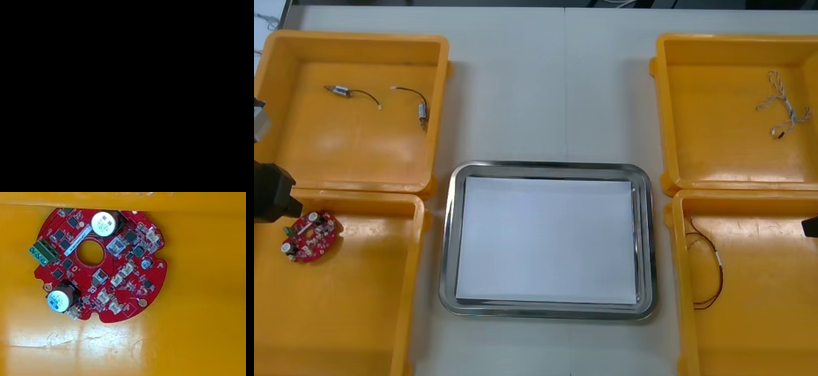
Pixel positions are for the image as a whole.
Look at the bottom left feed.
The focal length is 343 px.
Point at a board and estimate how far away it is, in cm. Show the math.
Position in the image: (101, 264)
Edge pixels: (38, 263), (166, 269)
Size in the image = sqrt((166 - 38)^2 + (269 - 263)^2) = 128 px
Actual size ≈ 8.5 cm
Depth = focal length * actual size / size in the image = 343 * 8.5 / 128 = 22.8 cm
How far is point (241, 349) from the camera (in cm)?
27.7
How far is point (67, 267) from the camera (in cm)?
23.5
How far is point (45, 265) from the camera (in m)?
0.235
